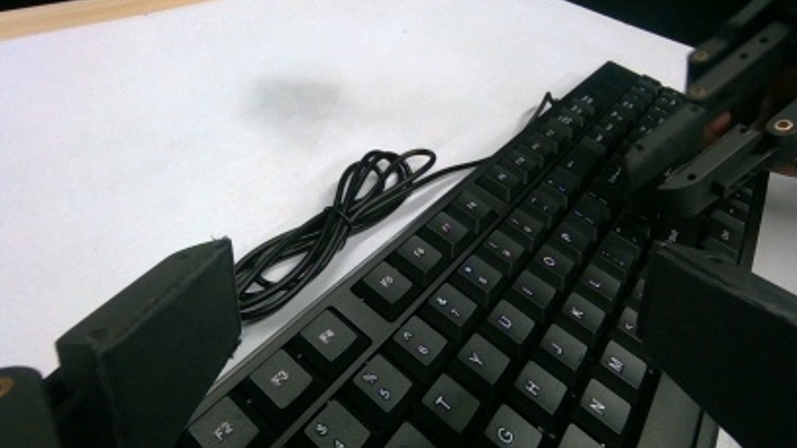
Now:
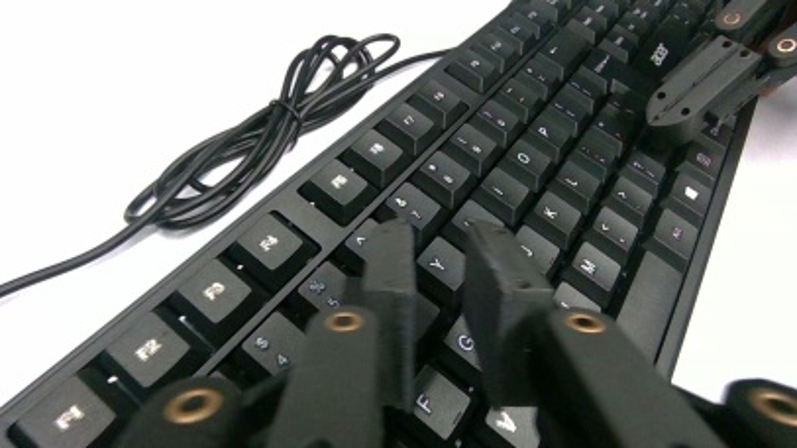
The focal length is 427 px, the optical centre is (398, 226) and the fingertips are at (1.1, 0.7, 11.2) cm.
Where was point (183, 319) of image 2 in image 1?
[252, 404]
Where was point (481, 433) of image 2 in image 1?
out of view
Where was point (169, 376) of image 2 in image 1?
out of view
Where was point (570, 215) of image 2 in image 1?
[595, 315]
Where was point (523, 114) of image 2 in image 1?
[546, 221]
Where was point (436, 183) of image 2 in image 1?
[472, 284]
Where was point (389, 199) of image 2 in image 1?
[431, 298]
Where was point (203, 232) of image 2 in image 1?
[265, 324]
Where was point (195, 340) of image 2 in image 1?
[261, 426]
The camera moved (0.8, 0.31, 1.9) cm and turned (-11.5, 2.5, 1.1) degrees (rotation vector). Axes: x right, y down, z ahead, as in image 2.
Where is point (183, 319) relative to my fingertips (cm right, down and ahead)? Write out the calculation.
Same point in image 1: (252, 404)
Lens distortion: small
Without the rotation = (252, 404) rotated by (11.5, -2.5, -1.1) degrees = (243, 315)
Parallax in x = 243 - 183 = 60 px
Pixels from centre = 243 - 398 = -155 px
Depth = (focal length * move right - pixels from centre * move ahead) / parallax = (427 * 0.8 - (-155) * 1.9) / 60 = (341.6 - (-294.5)) / 60 = 636.1 / 60 = 10.6 cm
Right of the camera = (x - centre x) * depth / focal length = (183 - 398) * 10.6 / 427 = -5.3 cm
Down from the camera = (y - centre y) * depth / focal length = (319 - 226) * 10.6 / 427 = 2.3 cm
From the fingertips = (right, down, depth) - fingertips = (-5.3, 2.3, 10.6) - (1.1, 0.7, 11.2) = (-6.4, 1.6, -0.6) cm
Between the fingers? no
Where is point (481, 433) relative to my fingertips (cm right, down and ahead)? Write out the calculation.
Same point in image 1: out of view, so can't triangulate
Depth ≈ 10.2 cm
Right of the camera = (x - centre x) * depth / focal length = (481 - 398) * 10.2 / 427 = 2.0 cm
Down from the camera = (y - centre y) * depth / focal length = (433 - 226) * 10.2 / 427 = 4.9 cm
From the fingertips = (right, down, depth) - fingertips = (2.0, 4.9, 10.2) - (1.1, 0.7, 11.2) = (0.9, 4.2, -1.0) cm
Between the fingers? no
